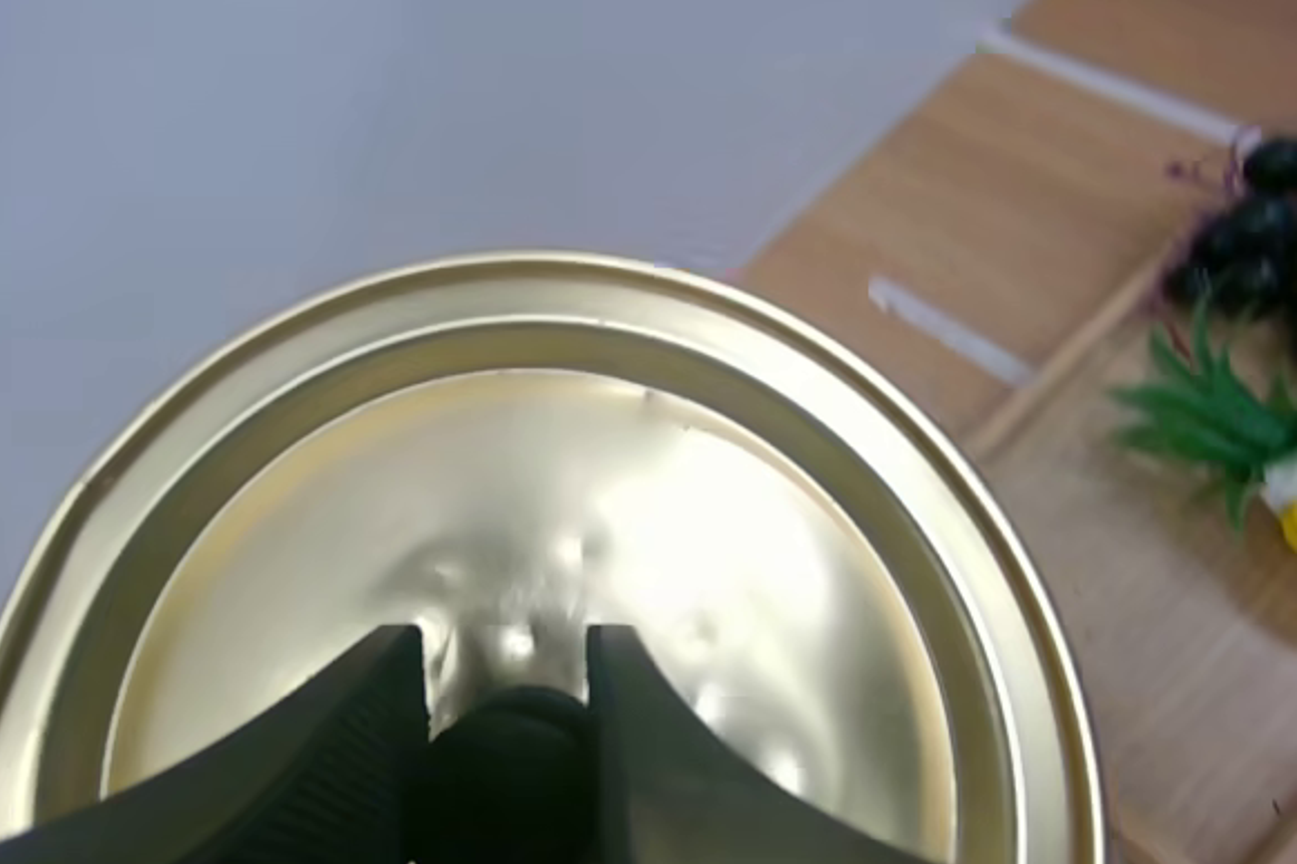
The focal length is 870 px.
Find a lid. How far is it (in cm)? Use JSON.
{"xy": [505, 452], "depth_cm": 15.6}
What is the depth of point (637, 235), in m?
0.370
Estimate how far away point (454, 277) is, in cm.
15.7
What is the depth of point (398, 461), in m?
0.156
